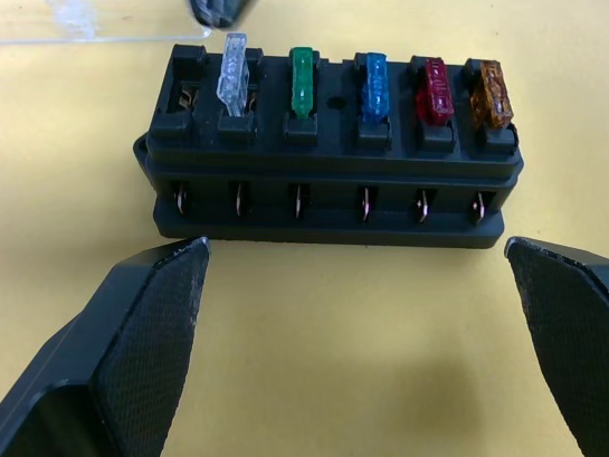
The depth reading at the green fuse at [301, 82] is 10.5 centimeters.
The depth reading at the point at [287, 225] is 11.5 centimeters.
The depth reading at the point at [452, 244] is 11.9 centimeters.
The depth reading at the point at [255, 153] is 10.3 centimeters.
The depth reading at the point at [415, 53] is 16.1 centimeters.
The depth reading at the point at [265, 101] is 11.2 centimeters.
